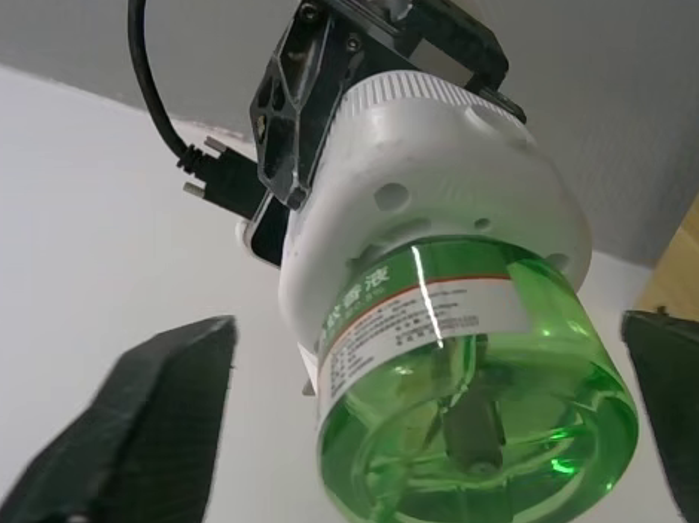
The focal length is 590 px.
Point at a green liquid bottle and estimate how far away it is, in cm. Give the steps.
Location: (435, 378)
Edges: (319, 394), (628, 394)
Size in the image = 628 - 319 = 309 px
True size ≈ 4.7 cm
Distance = focal length * true size / size in the image = 590 * 4.7 / 309 = 9.0 cm
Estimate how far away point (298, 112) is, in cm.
13.1
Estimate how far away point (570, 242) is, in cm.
11.1
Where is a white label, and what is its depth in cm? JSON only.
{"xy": [475, 305], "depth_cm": 8.6}
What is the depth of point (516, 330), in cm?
8.4
